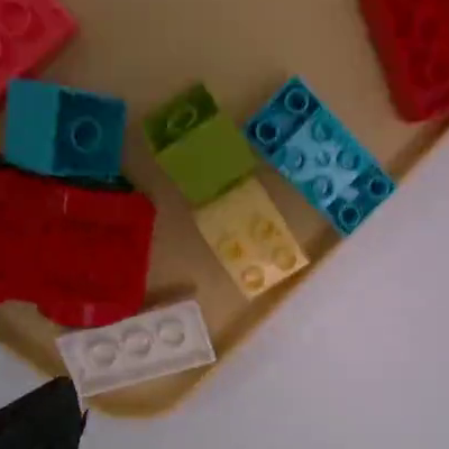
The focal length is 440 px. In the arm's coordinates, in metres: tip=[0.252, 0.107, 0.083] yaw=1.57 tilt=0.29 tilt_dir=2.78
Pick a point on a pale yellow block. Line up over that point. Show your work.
Pale yellow block: pixel (250, 237)
Going straight down, the gripper lands at: (262, 279)
Gap right in the picture ≈ -0.005 m
Gap up in the picture ≈ 0.019 m
Picture right, in the arm's axes = (cos(yaw), sin(yaw)) = (cos(1.57), sin(1.57)) = (0.001, 1.000)
Picture up, in the arm's axes = (-sin(yaw), cos(yaw)) = (-1.000, 0.001)
Move = gap right × picture right + gap up × picture up = -0.005 × (0.001, 1.000) + 0.019 × (-1.000, 0.001) = (-0.019, -0.005) m
Goal = tip + move = (0.252, 0.107) + (-0.019, -0.005) = (0.233, 0.102) m
Distance to move = √((-0.019)² + (-0.005)²) = 0.01965 m
Lined up to begin with (within 0.02 m)? 0.01965 < 0.02, so yes
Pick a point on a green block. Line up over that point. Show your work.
Green block: pixel (202, 152)
Going straight down, the gripper lands at: (262, 279)
Gap right in the picture ≈ -0.023 m
Gap up in the picture ≈ 0.054 m
Picture right, in the arm's axes = (cos(yaw), sin(yaw)) = (cos(1.57), sin(1.57)) = (0.001, 1.000)
Picture up, in the arm's axes = (-sin(yaw), cos(yaw)) = (-1.000, 0.001)
Move = gap right × picture right + gap up × picture up = -0.023 × (0.001, 1.000) + 0.054 × (-1.000, 0.001) = (-0.054, -0.023) m
Goal = tip + move = (0.252, 0.107) + (-0.054, -0.023) = (0.198, 0.084) m
Distance to move = √((-0.054)² + (-0.023)²) = 0.059 m
Lined up to begin with (within 0.02 m)? 0.059 ≥ 0.02, so no
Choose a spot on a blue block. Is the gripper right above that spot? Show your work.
Blue block: pixel (320, 156)
Going straight down, the gripper lands at: (262, 279)
Gap right in the picture ≈ 0.024 m
Gap up in the picture ≈ 0.052 m
Picture right, in the arm's axes = (cos(yaw), sin(yaw)) = (cos(1.57), sin(1.57)) = (0.001, 1.000)
Picture up, in the arm's axes = (-sin(yaw), cos(yaw)) = (-1.000, 0.001)
Move = gap right × picture right + gap up × picture up = 0.024 × (0.001, 1.000) + 0.052 × (-1.000, 0.001) = (-0.052, 0.024) m
Goal = tip + move = (0.252, 0.107) + (-0.052, 0.024) = (0.200, 0.131) m
Distance to move = √((-0.052)² + 0.024²) = 0.057 m
Lined up (within 0.02 m)? 0.057 ≥ 0.02, so no
